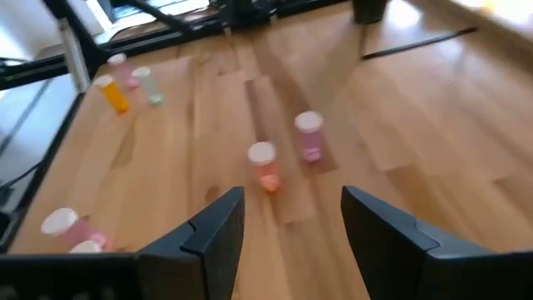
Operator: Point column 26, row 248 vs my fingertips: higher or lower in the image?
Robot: lower
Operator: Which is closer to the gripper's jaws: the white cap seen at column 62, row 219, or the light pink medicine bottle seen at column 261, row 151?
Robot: light pink medicine bottle
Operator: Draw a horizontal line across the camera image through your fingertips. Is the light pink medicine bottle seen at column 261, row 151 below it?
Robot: no
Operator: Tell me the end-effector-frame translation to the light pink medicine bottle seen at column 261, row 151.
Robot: left by 2.1 cm; down by 4.1 cm; forward by 15.9 cm
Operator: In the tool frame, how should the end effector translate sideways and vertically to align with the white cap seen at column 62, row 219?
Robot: left by 21.4 cm; down by 9.7 cm
